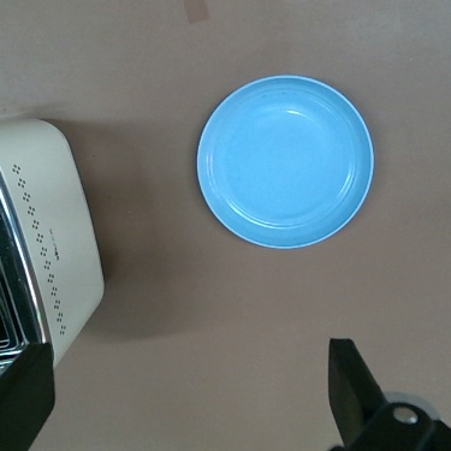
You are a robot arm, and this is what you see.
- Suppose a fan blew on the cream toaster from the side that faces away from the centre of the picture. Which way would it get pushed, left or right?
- right
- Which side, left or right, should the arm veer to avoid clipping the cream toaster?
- right
